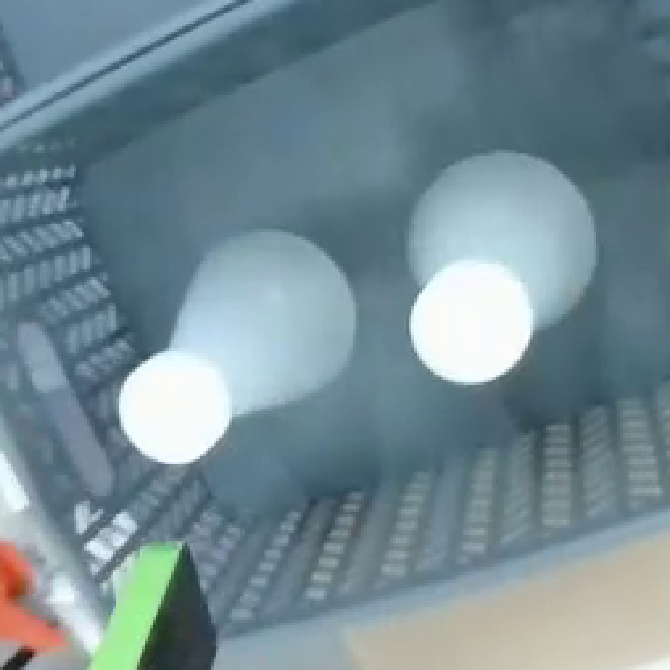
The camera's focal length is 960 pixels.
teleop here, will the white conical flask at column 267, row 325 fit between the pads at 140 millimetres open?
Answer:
yep
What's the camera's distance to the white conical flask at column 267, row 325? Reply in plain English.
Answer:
The camera sees the white conical flask at column 267, row 325 at a depth of 38.3 centimetres.
